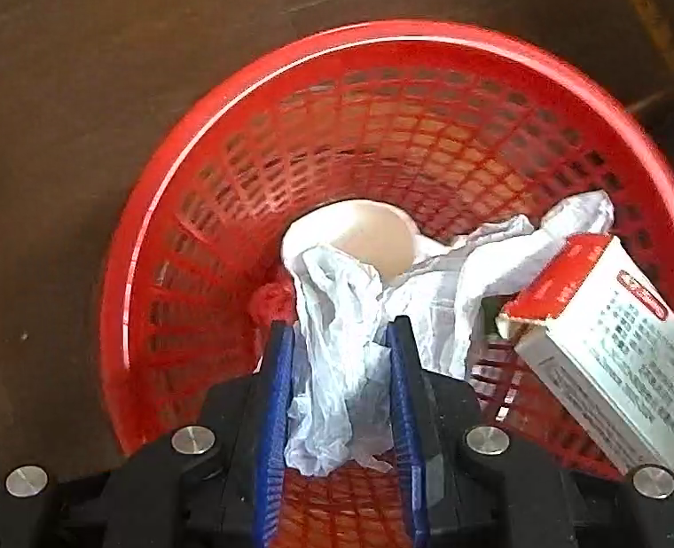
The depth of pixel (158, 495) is 0.069 m.
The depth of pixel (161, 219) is 0.163 m.
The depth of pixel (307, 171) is 0.237 m.
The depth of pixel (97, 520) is 0.069 m.
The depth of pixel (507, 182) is 0.233 m.
